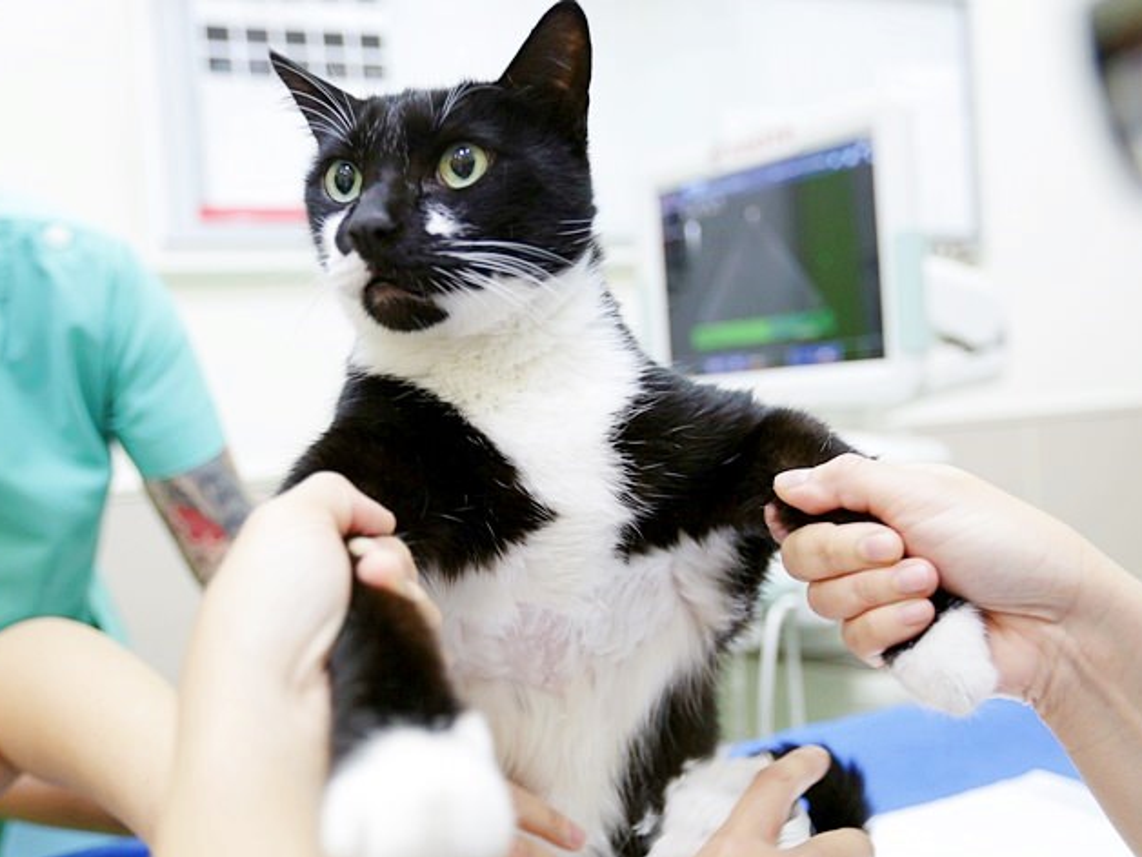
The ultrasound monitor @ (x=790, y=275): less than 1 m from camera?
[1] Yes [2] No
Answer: 2
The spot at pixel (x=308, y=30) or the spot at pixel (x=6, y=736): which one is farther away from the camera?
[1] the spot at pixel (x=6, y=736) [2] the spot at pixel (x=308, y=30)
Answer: 2
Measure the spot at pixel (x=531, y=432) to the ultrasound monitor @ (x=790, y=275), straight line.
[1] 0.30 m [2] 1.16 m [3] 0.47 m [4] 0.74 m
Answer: 4
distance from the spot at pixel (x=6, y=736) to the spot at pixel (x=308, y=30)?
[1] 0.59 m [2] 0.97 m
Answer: 2
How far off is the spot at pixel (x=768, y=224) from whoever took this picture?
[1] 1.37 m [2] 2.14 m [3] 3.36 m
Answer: 1
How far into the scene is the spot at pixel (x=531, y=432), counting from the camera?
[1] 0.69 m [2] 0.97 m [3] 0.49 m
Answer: 1
